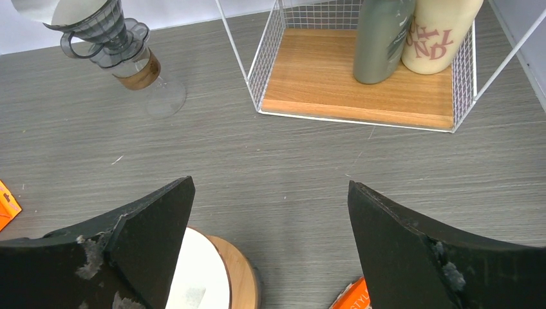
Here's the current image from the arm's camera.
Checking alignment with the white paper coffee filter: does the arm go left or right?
Left.
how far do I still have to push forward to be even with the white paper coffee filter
245 mm.
